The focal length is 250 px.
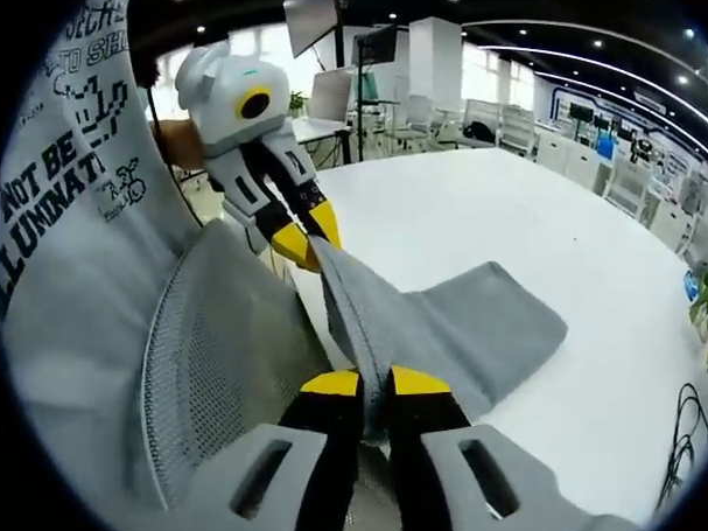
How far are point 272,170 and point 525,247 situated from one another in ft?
1.526

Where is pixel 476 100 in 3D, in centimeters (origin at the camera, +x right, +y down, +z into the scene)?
(149.3, -204.2, 228.6)

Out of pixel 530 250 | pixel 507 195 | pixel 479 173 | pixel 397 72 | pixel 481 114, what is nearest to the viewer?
pixel 530 250

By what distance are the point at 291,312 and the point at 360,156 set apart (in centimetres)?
200.6

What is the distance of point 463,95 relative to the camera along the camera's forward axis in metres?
3.685

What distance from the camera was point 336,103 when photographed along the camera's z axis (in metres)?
0.797

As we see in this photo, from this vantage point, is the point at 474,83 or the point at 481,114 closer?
the point at 481,114

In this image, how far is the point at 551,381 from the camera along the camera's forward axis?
208mm

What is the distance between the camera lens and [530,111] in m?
1.876

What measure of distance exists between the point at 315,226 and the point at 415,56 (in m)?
4.955

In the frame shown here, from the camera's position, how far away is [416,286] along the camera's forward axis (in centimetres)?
35.9

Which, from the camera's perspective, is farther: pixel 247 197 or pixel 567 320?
pixel 567 320

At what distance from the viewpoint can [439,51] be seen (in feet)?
9.541

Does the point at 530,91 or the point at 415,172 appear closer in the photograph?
the point at 415,172

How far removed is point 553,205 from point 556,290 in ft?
1.336

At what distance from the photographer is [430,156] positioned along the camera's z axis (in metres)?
0.876

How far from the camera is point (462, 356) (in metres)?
0.243

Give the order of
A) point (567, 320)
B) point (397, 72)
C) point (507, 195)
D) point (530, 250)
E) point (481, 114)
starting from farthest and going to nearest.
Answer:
point (397, 72) → point (481, 114) → point (507, 195) → point (530, 250) → point (567, 320)

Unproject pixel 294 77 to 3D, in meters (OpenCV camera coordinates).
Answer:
(-1.160, -3.453, 3.509)

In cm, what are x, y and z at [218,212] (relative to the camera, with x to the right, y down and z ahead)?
(-151.3, -57.0, 241.8)

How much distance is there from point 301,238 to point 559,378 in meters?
0.340

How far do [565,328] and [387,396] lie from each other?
1.008 feet

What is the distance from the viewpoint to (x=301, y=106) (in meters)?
2.657
